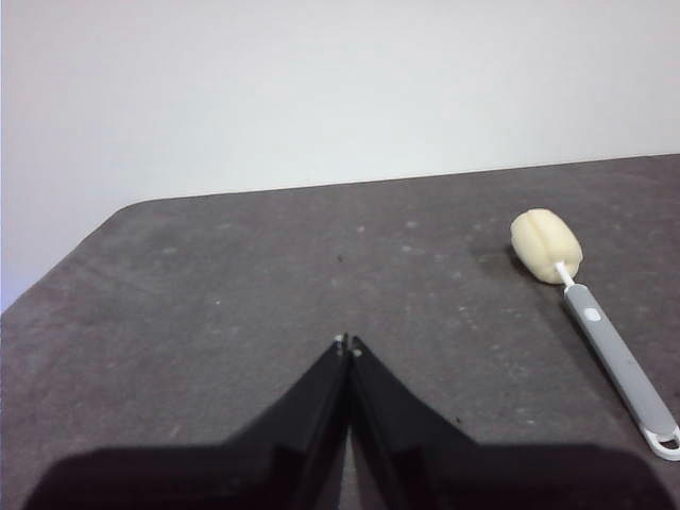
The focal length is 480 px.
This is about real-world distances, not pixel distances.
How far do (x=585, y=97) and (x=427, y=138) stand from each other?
23.8 centimetres

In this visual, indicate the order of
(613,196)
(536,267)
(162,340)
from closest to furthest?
(162,340) → (536,267) → (613,196)

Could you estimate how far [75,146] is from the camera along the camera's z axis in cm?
72.1

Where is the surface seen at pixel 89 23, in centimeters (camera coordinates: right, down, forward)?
(-35.0, -31.5, 65.6)

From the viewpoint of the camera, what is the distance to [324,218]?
64.0 cm

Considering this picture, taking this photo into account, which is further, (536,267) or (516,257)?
(516,257)

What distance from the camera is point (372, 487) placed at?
93 mm

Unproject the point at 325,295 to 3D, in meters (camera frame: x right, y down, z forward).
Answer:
(-0.021, 0.038, 0.460)

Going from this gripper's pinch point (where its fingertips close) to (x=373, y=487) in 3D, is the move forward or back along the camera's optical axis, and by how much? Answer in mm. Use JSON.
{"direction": "back", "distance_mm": 41}

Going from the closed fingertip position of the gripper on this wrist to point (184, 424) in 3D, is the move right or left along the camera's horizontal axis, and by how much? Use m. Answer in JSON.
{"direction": "left", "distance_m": 0.110}

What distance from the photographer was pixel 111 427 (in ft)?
1.07

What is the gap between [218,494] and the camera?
5.2 centimetres

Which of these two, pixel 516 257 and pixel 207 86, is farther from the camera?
pixel 207 86

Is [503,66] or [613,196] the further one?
[503,66]

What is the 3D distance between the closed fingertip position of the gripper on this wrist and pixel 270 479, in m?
0.08

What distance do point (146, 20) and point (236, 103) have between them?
155 mm

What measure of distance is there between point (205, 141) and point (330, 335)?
0.45 metres

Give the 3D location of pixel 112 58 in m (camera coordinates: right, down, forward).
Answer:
(-0.328, -0.274, 0.675)

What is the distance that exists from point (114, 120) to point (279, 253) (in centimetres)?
36.4

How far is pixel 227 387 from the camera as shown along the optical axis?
1.161ft

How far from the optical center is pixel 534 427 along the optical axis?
0.30m

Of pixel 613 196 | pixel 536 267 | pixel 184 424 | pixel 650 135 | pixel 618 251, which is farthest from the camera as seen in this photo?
pixel 650 135

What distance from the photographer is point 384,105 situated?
28.02 inches

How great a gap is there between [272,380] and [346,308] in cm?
10.8

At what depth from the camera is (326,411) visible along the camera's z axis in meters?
0.09

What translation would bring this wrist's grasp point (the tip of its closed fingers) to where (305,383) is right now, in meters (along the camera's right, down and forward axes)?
(-0.009, 0.000, -0.030)

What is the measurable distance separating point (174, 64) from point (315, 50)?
0.649 feet
